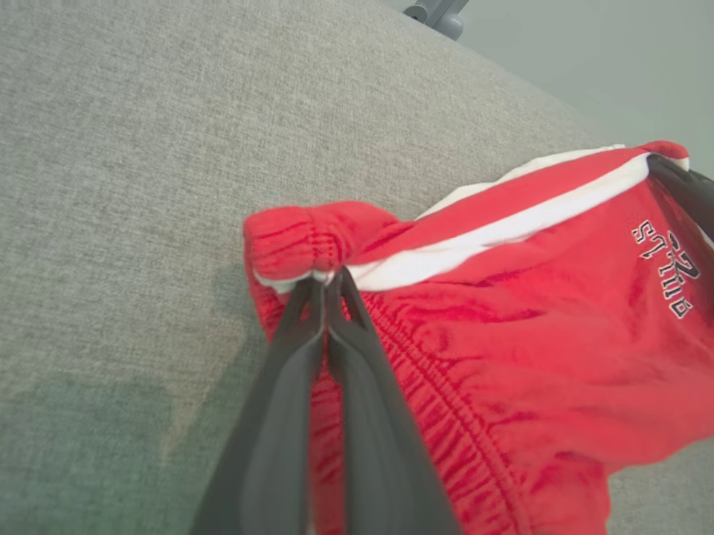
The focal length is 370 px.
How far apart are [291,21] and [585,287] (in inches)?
7.71

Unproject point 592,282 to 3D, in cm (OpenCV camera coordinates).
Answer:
(11.7, 0.7, 19.3)

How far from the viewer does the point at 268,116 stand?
143mm

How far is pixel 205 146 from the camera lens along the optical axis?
0.125 m

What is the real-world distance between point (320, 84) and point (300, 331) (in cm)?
13.0

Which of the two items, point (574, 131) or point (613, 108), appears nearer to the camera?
point (574, 131)

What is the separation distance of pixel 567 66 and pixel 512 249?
592mm

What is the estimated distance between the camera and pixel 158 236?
0.108m

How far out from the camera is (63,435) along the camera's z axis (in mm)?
84

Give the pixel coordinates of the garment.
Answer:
(544, 334)

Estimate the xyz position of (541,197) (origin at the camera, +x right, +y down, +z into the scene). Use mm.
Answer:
(87, -34, 180)

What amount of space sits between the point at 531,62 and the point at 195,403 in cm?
68.9

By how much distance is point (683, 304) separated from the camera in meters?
0.219

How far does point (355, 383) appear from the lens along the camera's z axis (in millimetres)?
71

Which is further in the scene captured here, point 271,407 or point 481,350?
point 481,350

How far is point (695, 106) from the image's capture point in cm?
64.5

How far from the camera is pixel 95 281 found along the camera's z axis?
97mm

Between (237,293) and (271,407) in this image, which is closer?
(271,407)
